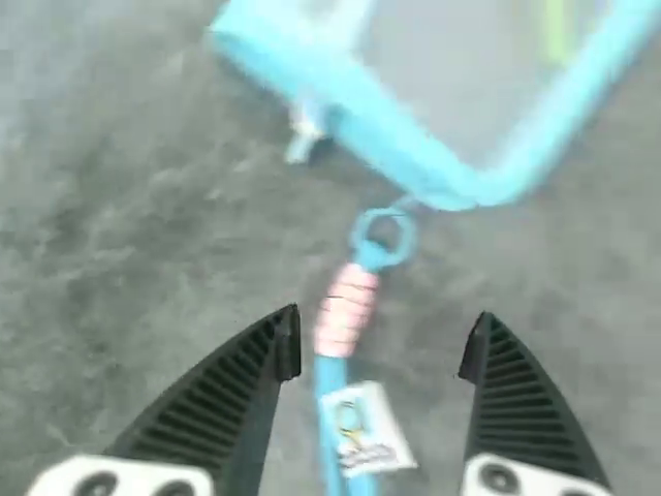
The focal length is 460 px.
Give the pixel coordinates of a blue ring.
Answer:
[381, 236]

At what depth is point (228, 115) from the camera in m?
0.174

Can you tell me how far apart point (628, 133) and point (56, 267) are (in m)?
0.227

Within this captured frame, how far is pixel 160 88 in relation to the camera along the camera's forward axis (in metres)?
0.171

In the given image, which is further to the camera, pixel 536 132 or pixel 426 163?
pixel 536 132

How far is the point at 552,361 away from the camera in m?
0.189

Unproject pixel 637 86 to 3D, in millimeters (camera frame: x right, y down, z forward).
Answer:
(116, -63, 182)

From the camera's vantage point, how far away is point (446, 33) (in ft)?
0.571

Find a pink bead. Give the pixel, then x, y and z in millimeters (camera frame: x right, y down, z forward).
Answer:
(346,295), at (2, 18, 178)

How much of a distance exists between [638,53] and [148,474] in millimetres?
213

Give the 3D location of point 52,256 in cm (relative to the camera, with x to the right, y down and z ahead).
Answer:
(-10.9, 0.3, 17.6)

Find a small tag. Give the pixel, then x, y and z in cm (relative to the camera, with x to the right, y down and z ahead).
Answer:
[356,424], at (0.6, 6.4, 17.0)

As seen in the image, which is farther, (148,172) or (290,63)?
(148,172)

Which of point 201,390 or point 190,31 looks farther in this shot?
point 190,31

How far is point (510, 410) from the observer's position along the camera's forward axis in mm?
91

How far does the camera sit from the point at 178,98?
0.172 meters

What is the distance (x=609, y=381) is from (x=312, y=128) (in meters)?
0.157

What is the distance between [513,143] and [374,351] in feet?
0.319

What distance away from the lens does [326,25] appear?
0.172 m

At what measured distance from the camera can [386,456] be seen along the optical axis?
0.168 m
